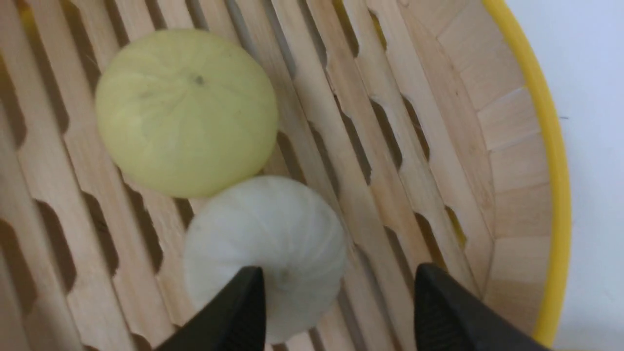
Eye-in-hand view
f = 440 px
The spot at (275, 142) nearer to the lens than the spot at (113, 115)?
no
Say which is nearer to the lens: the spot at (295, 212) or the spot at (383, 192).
the spot at (295, 212)
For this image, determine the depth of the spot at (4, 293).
15.0 centimeters
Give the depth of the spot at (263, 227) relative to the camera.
14.1 centimeters
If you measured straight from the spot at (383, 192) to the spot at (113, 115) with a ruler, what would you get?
10.9 centimeters
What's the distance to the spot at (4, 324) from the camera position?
14.8 centimeters
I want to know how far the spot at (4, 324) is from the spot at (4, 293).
1.0 centimeters
